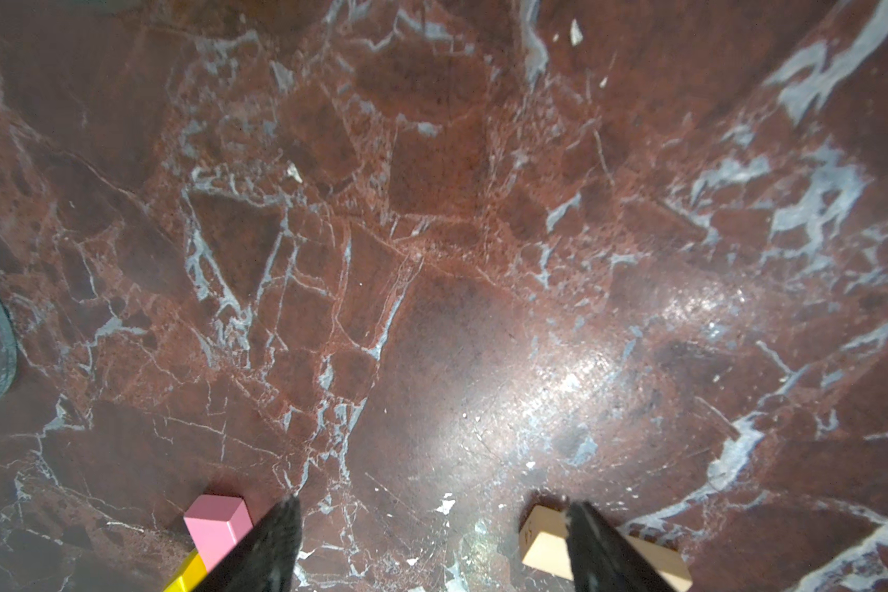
Starting above the tan block at (x=543, y=532), does the gripper need to move right in the image to reach the pink block at (x=216, y=519)?
1: yes
2: no
Answer: 2
If the tan block at (x=543, y=532) is towed to the right on screen, is it being pulled toward the pink block at (x=216, y=519)?
1: yes
2: no
Answer: 2
